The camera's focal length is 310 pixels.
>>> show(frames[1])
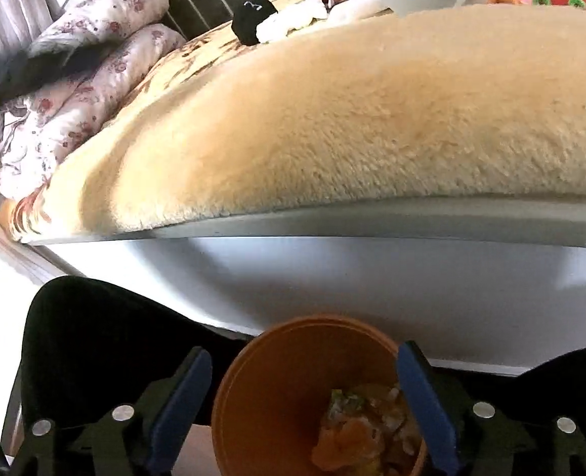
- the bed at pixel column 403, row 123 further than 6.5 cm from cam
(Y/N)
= Y.
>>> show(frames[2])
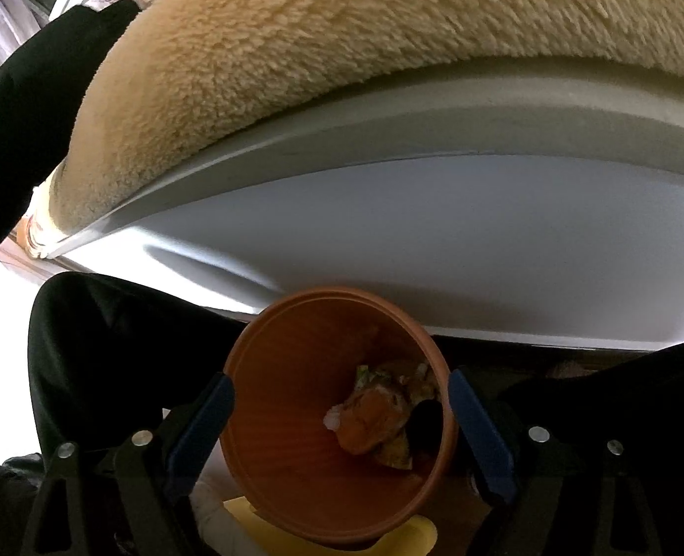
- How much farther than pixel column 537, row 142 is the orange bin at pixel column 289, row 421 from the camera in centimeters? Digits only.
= 30.0
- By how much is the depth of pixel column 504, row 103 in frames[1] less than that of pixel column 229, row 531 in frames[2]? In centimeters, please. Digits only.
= 13.2
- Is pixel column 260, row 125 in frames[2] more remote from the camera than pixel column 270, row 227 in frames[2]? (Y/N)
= N.
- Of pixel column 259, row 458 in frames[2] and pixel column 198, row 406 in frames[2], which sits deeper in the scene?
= pixel column 259, row 458 in frames[2]
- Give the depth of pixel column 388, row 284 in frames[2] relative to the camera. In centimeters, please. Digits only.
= 27.9
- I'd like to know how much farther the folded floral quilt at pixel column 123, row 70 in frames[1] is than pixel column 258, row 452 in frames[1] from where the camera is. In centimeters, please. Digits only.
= 24.1
